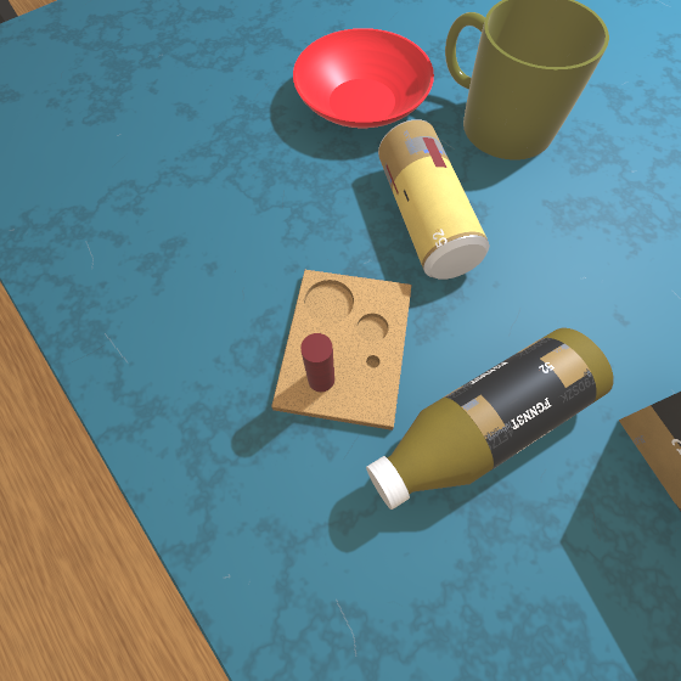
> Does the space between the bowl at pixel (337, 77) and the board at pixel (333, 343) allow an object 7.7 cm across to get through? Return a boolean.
true
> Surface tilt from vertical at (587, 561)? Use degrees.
90 degrees
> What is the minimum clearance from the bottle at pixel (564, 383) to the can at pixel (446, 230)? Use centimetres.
7.8 cm
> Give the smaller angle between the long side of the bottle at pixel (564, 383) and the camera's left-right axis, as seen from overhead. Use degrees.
30 degrees
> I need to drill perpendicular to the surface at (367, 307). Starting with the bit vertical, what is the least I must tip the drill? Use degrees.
2 degrees
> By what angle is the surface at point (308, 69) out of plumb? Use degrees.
41 degrees
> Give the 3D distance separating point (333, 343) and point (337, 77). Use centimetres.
30.6 cm
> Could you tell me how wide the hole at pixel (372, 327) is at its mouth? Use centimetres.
2.5 cm
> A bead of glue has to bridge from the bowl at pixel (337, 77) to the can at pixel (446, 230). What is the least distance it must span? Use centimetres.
2.3 cm
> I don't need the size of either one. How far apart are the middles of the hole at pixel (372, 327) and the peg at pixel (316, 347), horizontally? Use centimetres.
5.8 cm
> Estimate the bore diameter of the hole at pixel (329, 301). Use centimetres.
4.0 cm
